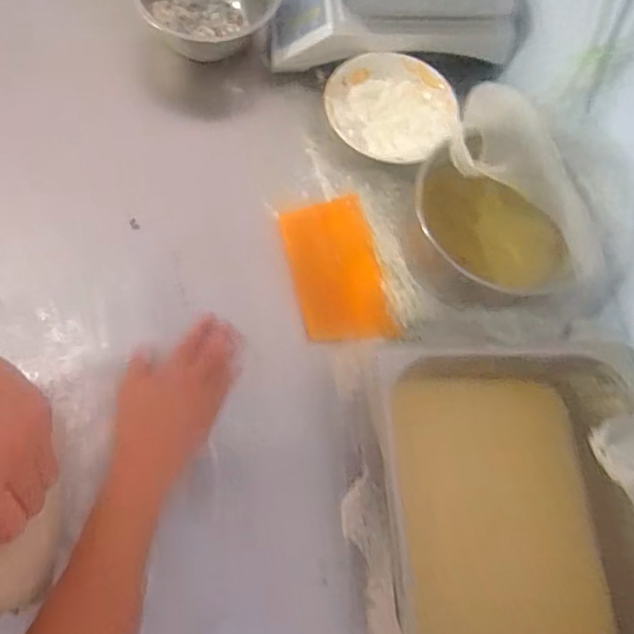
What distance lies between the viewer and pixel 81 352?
22.78 inches

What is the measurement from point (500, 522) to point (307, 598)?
0.24 m

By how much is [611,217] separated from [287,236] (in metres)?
0.35

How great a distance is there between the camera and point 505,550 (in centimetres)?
65.7

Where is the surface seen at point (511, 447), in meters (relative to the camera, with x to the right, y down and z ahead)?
(0.236, 0.157, 0.726)

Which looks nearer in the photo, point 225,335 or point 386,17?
point 225,335

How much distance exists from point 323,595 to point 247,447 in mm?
172

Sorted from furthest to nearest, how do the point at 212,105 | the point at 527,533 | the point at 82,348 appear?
the point at 212,105, the point at 527,533, the point at 82,348

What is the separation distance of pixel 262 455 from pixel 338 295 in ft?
0.71

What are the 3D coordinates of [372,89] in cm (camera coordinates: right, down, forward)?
(7.5, -32.0, 70.9)

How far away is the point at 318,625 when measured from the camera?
0.59 m

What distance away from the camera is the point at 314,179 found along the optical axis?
0.69 meters

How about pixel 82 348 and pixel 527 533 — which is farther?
pixel 527 533

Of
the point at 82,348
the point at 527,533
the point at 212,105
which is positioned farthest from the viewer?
the point at 212,105

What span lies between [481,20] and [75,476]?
730mm

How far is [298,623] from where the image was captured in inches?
23.61

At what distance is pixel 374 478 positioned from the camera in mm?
608

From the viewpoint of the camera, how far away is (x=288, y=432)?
0.65 m

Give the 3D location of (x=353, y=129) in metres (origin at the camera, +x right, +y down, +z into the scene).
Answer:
(0.047, -0.256, 0.690)

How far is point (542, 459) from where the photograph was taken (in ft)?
2.31

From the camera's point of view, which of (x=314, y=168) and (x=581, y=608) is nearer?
(x=581, y=608)

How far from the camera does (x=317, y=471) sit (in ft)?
2.09

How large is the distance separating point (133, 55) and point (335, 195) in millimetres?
433
